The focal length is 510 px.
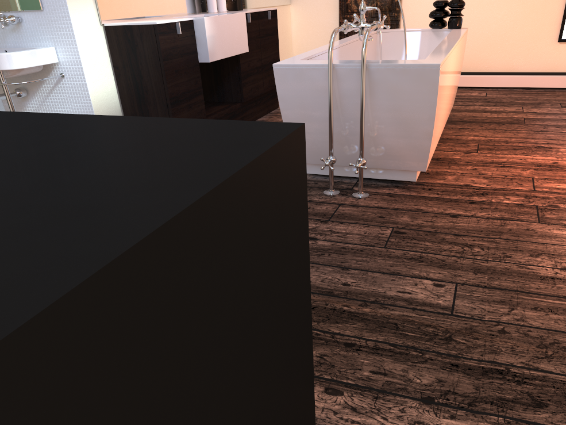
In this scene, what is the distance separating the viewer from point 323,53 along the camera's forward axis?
301cm

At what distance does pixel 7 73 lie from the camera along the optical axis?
2825mm

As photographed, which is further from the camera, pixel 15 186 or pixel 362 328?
pixel 362 328

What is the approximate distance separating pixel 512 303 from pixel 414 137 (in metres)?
1.10

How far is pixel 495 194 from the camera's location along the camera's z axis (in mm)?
2600

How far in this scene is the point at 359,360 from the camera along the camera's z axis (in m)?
1.47

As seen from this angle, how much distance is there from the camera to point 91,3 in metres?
3.00

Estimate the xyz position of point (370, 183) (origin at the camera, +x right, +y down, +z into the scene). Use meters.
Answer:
(0.49, -0.16, 2.84)

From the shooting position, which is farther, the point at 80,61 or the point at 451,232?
the point at 80,61

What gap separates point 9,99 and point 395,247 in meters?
2.24

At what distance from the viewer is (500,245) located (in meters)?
2.08

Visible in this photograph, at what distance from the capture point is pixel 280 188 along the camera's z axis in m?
0.78

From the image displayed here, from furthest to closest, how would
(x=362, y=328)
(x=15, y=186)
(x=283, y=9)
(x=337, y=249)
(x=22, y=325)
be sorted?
(x=283, y=9)
(x=337, y=249)
(x=362, y=328)
(x=15, y=186)
(x=22, y=325)

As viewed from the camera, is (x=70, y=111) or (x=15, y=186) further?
(x=70, y=111)

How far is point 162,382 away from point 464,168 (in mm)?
2763

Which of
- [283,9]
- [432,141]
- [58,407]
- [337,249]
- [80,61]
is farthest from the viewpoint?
[283,9]

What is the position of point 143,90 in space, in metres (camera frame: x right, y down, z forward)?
(-0.86, -0.75, 3.18)

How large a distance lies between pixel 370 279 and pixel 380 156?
101cm

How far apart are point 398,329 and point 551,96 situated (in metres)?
4.04

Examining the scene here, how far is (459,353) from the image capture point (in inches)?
58.2

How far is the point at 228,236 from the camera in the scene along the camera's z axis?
0.63 metres

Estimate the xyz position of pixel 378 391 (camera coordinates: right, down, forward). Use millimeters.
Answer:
(258, 485, 1358)

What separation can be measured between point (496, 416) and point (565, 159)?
90.5 inches
